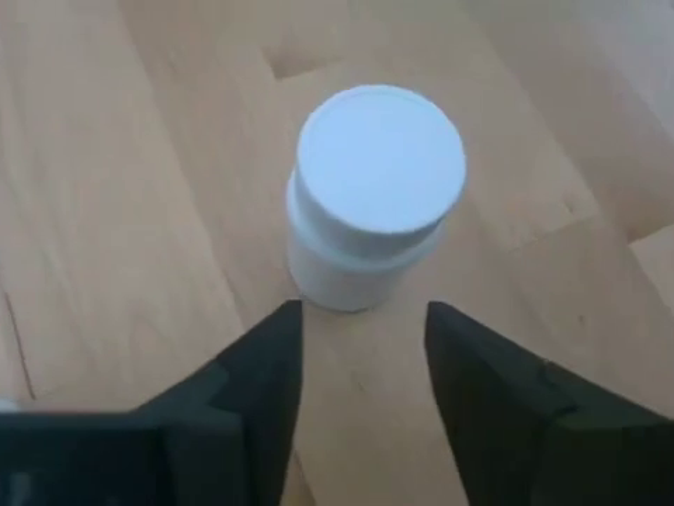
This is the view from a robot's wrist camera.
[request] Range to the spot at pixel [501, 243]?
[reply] 7 inches
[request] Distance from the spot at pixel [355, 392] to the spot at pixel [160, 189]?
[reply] 4 inches
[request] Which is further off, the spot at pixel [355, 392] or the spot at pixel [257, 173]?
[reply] The spot at pixel [257, 173]
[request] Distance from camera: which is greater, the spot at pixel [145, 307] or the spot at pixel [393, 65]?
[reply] The spot at pixel [393, 65]
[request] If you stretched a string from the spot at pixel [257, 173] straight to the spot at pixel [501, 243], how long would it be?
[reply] 4 inches
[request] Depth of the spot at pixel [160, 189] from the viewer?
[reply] 6 inches
